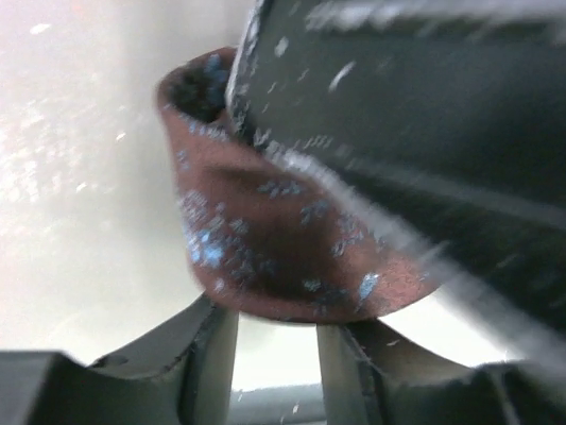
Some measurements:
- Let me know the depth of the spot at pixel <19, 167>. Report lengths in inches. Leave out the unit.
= 5.5
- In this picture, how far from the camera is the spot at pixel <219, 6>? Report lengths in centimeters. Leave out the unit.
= 13.9
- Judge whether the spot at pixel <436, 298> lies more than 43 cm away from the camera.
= No.
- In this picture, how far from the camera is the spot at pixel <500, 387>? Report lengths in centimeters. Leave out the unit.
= 3.2
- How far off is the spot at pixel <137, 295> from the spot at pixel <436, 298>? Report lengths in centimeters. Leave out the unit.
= 12.8
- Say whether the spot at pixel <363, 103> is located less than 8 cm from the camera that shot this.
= Yes.
